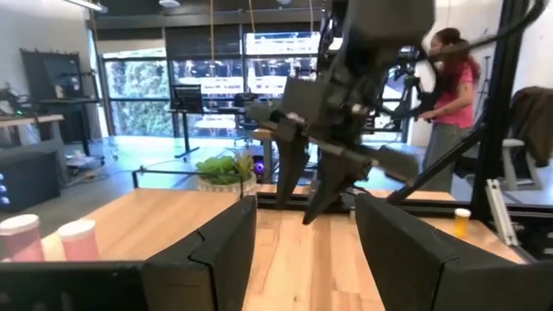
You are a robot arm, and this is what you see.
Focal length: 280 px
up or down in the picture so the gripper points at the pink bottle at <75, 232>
down
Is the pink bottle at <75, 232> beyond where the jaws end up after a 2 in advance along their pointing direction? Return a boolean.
True
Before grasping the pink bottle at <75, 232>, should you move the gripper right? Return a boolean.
False
